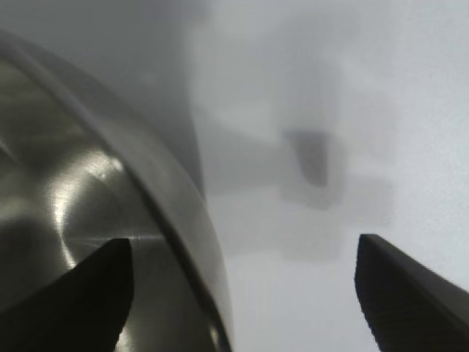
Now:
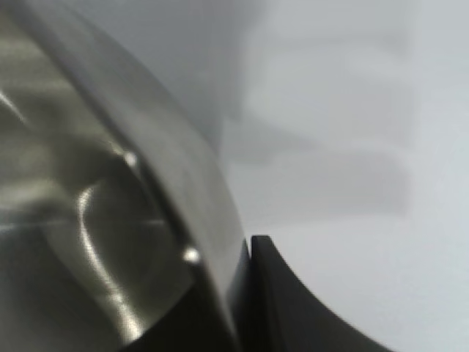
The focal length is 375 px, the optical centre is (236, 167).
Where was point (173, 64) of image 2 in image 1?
[58, 59]
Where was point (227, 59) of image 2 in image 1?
[121, 52]
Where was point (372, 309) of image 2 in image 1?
[293, 316]
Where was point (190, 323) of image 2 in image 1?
on the gripper
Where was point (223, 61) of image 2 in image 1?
[117, 54]
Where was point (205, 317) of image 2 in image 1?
on the gripper
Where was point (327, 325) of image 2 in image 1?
on the gripper
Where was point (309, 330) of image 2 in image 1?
on the gripper
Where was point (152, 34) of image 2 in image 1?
out of view
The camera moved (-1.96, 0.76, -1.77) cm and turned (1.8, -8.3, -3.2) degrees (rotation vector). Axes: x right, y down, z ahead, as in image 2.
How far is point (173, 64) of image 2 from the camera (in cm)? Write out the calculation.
Same point in image 1: (58, 59)
Lens distortion: small
Corrected for the turn = (58, 59) rotated by (-1.8, 8.3, 3.2) degrees = (127, 69)
Shift in x = 127 − 173 = -46 px
Pixels from centre = 127 − 236 = -109 px
Depth = (focal length × move right − pixels from centre × move ahead) ÷ shift = (375 × (-1.96) − (-109) × (-1.77)) ÷ (-46) = (-735 − 192.93) ÷ (-46) = -927.93 ÷ (-46) = 20.2 cm
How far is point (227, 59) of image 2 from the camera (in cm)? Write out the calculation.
Same point in image 1: (121, 52)
Lens distortion: small
Corrected for the turn = (121, 52) rotated by (-1.8, 8.3, 3.2) degrees = (185, 64)
Shift in x = 185 − 227 = -42 px
Pixels from centre = 185 − 236 = -51 px
Depth = (focal length × move right − pixels from centre × move ahead) ÷ shift = (375 × (-1.96) − (-51) × (-1.77)) ÷ (-42) = (-735 − 90.27) ÷ (-42) = -825.27 ÷ (-42) = 19.6 cm
